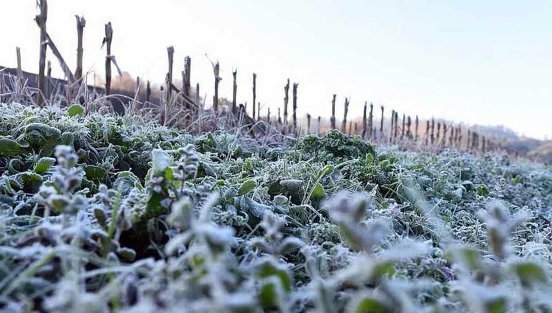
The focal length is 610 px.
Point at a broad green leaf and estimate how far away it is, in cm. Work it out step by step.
Pixel: (276, 272)
Edge pixels: (261, 263), (291, 284)
Span in the image = √((291 − 261)² + (284 − 263)²) = 37 px
Physical span ≈ 3.2 cm
Distance = focal length × physical span ÷ span in the image = 610 × 3.2 ÷ 37 = 52.8 cm
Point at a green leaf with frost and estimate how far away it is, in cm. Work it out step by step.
Pixel: (529, 273)
Edge pixels: (511, 266), (547, 279)
Span in the image = √((547 − 511)² + (279 − 266)²) = 38 px
Physical span ≈ 3.0 cm
Distance = focal length × physical span ÷ span in the image = 610 × 3.0 ÷ 38 = 48.2 cm
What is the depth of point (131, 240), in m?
0.735
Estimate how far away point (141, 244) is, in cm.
73.2
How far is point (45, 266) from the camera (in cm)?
55.4
